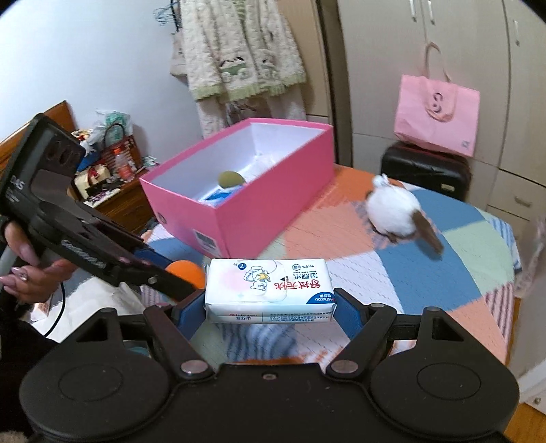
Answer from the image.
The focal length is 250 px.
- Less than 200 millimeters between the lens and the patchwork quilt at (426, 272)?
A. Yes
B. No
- B
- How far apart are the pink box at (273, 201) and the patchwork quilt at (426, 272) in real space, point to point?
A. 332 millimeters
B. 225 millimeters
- B
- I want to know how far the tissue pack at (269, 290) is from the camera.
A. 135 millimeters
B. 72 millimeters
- A
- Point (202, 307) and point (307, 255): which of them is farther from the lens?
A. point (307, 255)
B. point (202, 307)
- A
